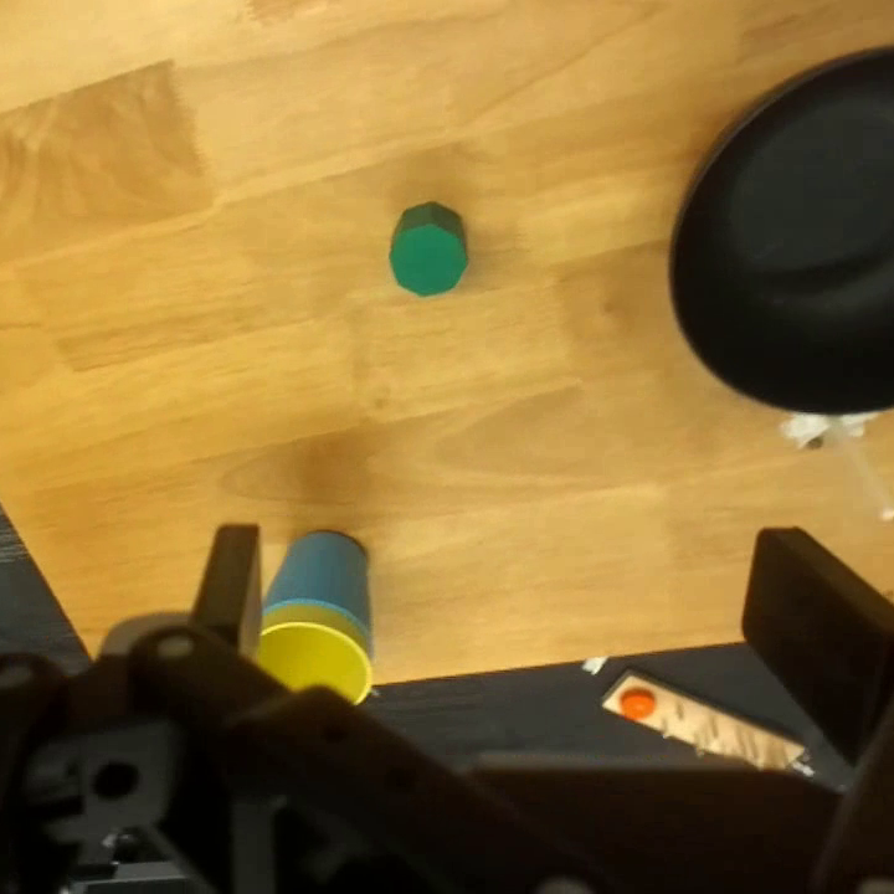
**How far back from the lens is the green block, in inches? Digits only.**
18.1

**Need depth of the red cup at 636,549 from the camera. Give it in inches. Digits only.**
Not in frame

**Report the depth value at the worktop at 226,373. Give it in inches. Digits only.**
22.2

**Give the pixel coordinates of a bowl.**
887,237

